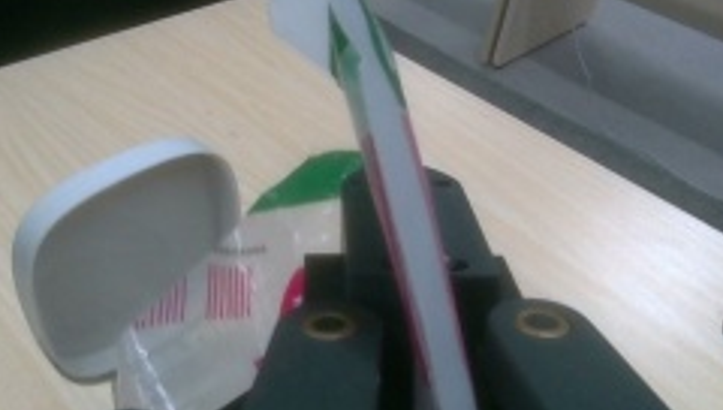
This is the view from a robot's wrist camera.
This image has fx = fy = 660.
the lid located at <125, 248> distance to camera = 8 in.
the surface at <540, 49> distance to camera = 76 in.
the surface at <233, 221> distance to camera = 9 in.
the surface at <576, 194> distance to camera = 20 in.
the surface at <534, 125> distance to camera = 65 in.
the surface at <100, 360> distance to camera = 8 in.
